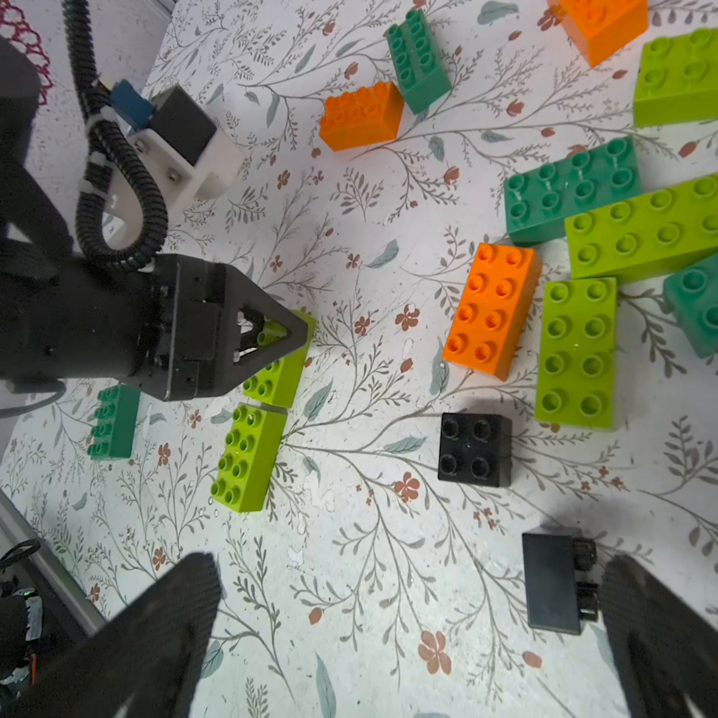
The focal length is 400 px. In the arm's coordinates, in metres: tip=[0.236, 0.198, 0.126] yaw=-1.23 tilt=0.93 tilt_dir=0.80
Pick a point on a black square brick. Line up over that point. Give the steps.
Black square brick: at (553, 581)
Going straight down, the gripper lands at: (519, 550)
Offset right in the image: about 0.012 m
Offset up in the image: about -0.010 m
Image right, in the arm's axes = (cos(yaw), sin(yaw)) = (cos(-1.23), sin(-1.23)) = (0.334, -0.942)
Image up, in the arm's axes = (-sin(yaw), cos(yaw)) = (0.942, 0.334)
Move = offset right * image right + offset up * image up = 0.012 * (0.334, -0.942) + (-0.010) * (0.942, 0.334) = (-0.005, -0.015) m
Target = tip + move = (0.236, 0.198) + (-0.005, -0.015) = (0.231, 0.183) m
Distance to move = sqrt((-0.005)^2 + (-0.015)^2) = 0.016 m
Lined up before moving (within 0.02 m)? 0.016 < 0.02, so yes
